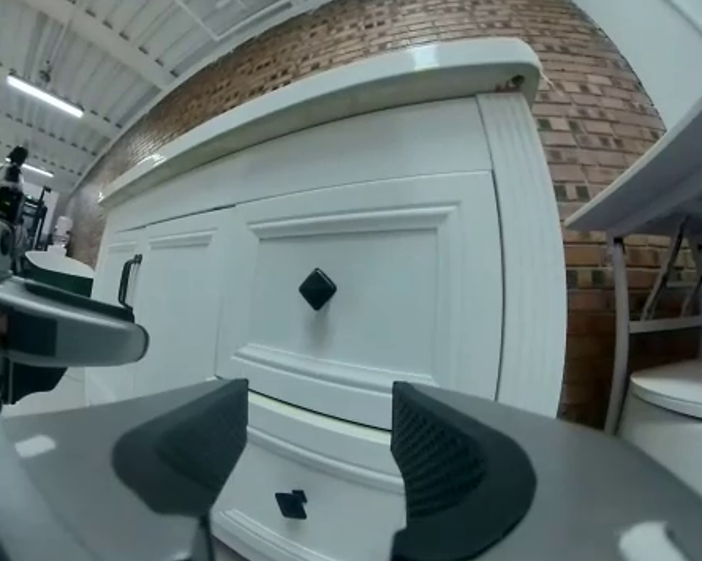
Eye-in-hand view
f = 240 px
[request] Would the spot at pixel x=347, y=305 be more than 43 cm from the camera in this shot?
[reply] no
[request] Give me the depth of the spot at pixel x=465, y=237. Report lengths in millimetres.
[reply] about 175 mm
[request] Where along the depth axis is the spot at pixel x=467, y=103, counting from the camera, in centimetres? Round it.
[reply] about 18 cm
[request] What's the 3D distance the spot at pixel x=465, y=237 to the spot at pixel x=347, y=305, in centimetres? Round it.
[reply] about 11 cm
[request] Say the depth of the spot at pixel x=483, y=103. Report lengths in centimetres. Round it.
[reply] about 17 cm
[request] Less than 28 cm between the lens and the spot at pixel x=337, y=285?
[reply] yes
